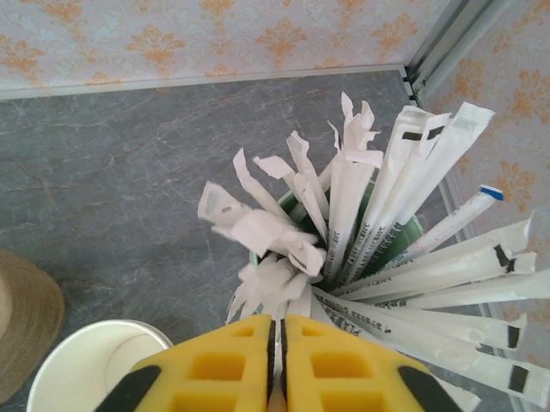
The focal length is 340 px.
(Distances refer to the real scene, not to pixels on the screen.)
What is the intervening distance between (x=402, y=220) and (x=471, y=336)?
2.92 inches

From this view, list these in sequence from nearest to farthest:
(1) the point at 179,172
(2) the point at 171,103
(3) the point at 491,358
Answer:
(3) the point at 491,358 < (1) the point at 179,172 < (2) the point at 171,103

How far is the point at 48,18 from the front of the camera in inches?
12.32

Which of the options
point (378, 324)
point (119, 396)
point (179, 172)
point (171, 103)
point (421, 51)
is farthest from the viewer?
point (421, 51)

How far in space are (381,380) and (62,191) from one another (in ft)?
1.222

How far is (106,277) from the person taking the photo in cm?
32.1

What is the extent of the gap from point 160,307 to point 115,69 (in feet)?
0.895

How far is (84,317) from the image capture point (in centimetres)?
30.7

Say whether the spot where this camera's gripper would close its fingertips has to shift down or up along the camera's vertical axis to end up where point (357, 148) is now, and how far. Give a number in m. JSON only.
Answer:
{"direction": "up", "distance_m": 0.058}

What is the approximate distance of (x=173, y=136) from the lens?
1.230 ft

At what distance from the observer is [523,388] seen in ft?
0.415

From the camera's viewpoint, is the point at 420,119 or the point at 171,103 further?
the point at 171,103

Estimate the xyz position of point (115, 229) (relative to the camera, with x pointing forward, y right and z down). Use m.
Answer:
(0.336, -0.164, 0.027)

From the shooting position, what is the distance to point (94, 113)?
372 millimetres

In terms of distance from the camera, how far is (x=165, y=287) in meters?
0.324

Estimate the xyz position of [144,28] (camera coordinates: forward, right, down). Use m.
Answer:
(0.343, -0.138, -0.180)

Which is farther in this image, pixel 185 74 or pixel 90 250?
pixel 185 74

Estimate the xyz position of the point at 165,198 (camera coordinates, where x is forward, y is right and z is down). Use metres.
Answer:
(0.352, -0.119, -0.005)

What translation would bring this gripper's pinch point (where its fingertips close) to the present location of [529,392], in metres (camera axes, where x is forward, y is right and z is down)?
(0.032, 0.094, 0.036)

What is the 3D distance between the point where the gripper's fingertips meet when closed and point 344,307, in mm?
119

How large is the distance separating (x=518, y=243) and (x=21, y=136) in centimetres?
44.2

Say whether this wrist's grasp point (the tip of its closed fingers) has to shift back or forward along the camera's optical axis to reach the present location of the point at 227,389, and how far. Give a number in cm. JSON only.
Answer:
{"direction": "back", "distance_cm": 3.6}

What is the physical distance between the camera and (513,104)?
35.5 centimetres

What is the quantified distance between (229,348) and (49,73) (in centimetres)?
42.8

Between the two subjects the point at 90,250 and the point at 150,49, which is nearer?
the point at 90,250

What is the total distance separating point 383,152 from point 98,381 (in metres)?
0.362

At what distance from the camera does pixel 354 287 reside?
22.8 centimetres
